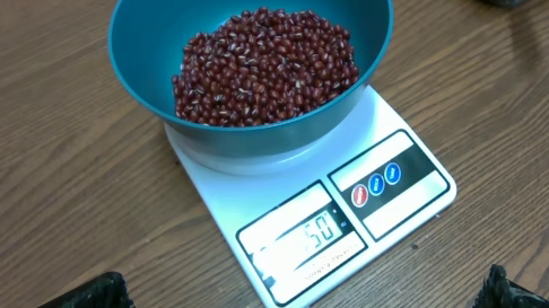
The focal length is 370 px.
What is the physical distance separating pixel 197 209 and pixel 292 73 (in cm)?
12.0

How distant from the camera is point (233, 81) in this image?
0.847 feet

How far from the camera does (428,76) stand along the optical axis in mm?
308

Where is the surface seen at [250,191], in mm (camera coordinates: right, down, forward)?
(-16, 25, 252)

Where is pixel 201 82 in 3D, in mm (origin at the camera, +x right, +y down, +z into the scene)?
(-49, -49, 259)

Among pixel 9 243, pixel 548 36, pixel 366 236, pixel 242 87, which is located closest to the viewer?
pixel 366 236

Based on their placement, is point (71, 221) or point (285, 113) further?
point (71, 221)

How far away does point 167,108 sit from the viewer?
0.251 m

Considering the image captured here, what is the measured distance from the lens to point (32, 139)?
326 mm

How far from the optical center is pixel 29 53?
14.93 inches

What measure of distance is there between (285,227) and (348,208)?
0.144 feet

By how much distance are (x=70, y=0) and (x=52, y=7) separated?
0.062 ft

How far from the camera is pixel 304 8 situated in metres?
0.287

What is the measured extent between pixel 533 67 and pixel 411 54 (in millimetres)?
106

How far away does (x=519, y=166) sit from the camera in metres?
0.259

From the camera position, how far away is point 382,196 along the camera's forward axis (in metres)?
0.243

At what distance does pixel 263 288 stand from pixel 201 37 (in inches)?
7.45

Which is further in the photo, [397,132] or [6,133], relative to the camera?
[6,133]

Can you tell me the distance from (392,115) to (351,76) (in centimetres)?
4.7

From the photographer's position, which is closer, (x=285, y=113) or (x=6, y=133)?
(x=285, y=113)

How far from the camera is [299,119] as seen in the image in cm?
17.8

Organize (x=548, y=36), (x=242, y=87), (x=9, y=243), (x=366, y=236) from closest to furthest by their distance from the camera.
(x=366, y=236)
(x=242, y=87)
(x=9, y=243)
(x=548, y=36)

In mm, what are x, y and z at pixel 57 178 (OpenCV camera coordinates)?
(-170, 20, 303)
